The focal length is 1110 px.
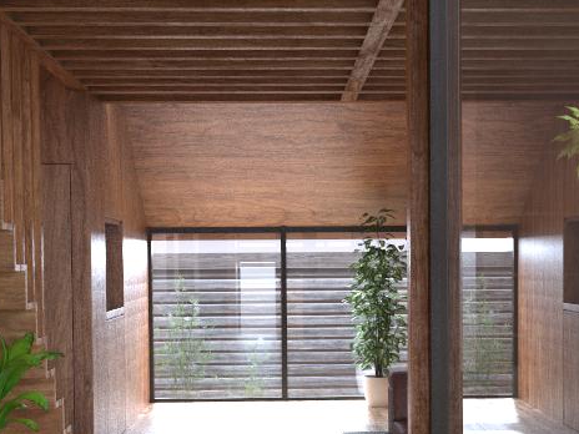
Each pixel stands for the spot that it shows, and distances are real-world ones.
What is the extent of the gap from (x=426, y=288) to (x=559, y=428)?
5.10 ft

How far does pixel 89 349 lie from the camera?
22.3ft

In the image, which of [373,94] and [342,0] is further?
[373,94]

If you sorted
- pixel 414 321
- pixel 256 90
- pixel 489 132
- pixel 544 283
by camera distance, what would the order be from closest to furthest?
1. pixel 544 283
2. pixel 489 132
3. pixel 414 321
4. pixel 256 90

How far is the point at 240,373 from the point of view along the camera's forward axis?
9.82 m

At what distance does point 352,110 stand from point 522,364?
249 inches

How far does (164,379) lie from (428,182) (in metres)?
6.68

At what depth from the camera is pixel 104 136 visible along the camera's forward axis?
24.4 ft

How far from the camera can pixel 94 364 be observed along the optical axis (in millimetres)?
6842

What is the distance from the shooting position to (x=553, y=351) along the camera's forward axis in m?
2.02

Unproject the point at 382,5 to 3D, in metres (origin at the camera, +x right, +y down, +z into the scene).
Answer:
(0.38, -0.87, 4.64)

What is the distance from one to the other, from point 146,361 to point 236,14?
17.0 feet

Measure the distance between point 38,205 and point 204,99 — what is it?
6.62ft

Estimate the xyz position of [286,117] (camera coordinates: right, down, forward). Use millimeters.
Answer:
(-22, -755, 8576)

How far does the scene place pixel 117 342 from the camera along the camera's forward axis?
7.88 m

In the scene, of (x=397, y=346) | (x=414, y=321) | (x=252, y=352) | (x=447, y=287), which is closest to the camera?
(x=447, y=287)

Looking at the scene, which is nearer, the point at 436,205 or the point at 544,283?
the point at 544,283

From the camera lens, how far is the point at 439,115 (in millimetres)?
3458

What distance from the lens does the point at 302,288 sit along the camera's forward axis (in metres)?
9.85

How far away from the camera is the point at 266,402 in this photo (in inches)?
382

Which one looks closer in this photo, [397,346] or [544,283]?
[544,283]

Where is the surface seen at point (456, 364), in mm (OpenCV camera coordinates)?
(477, 423, 3133)

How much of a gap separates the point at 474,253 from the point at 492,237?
0.23 meters
